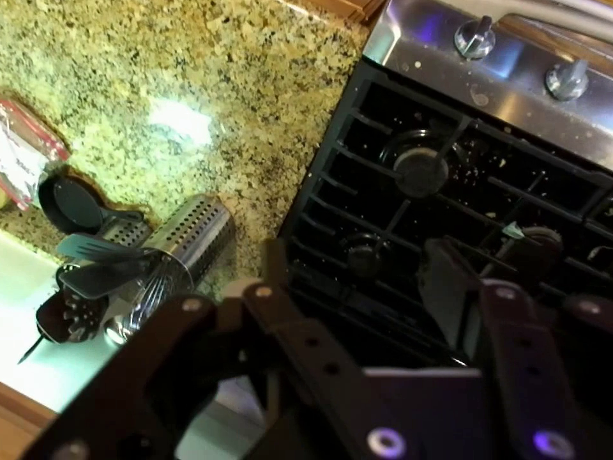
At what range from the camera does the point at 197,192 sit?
0.889m

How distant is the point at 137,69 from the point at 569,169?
0.676 meters

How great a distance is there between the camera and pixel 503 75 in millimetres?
624

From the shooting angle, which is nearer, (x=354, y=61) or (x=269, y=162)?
(x=354, y=61)

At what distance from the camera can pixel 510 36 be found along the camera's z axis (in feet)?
2.035

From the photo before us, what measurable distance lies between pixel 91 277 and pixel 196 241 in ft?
0.607

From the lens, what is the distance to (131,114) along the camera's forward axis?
0.832 metres

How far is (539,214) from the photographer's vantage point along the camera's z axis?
0.715 metres

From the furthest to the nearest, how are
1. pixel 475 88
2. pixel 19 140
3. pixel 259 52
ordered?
pixel 19 140 → pixel 259 52 → pixel 475 88

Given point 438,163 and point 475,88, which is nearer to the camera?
point 475,88

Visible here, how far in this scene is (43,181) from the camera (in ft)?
3.006

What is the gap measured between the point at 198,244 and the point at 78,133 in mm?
342

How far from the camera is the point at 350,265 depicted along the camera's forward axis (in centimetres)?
86.6

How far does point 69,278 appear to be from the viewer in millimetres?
696

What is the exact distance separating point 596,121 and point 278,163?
45.4 cm

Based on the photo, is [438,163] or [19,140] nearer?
[438,163]

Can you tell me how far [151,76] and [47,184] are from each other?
0.358 m

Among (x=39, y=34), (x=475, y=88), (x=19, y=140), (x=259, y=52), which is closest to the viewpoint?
(x=475, y=88)

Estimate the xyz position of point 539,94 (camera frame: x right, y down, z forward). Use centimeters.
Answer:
(29.6, -17.3, 62.4)

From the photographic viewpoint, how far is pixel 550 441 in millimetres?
73

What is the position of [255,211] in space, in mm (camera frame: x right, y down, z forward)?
(-98, -36, 877)

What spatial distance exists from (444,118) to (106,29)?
0.559 m

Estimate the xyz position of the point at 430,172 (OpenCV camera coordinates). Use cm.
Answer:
(18.6, -8.7, 72.9)
